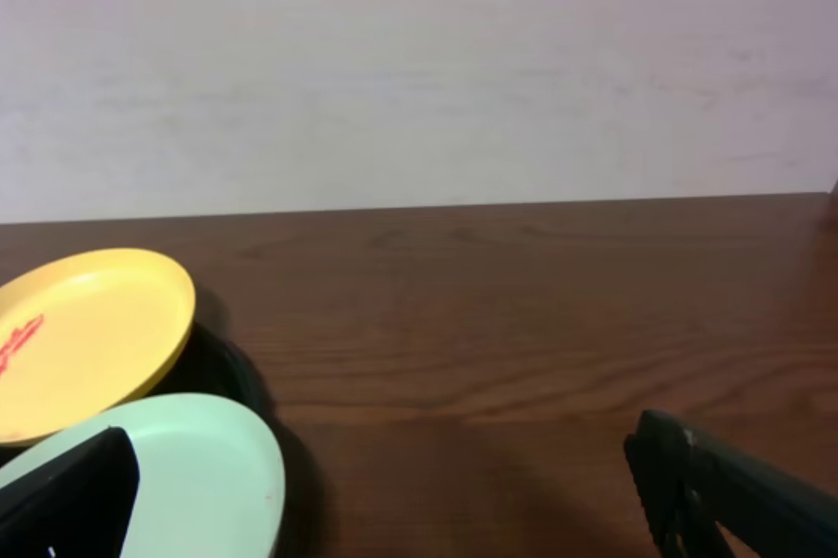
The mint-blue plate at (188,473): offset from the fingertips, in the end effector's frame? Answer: left: 0.104 m / down: 0.149 m / forward: 0.141 m
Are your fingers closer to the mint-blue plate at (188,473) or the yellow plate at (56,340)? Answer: the mint-blue plate
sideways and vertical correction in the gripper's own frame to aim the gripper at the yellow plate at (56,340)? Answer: left: 0.239 m / down: 0.130 m
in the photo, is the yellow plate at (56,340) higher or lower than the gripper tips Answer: higher
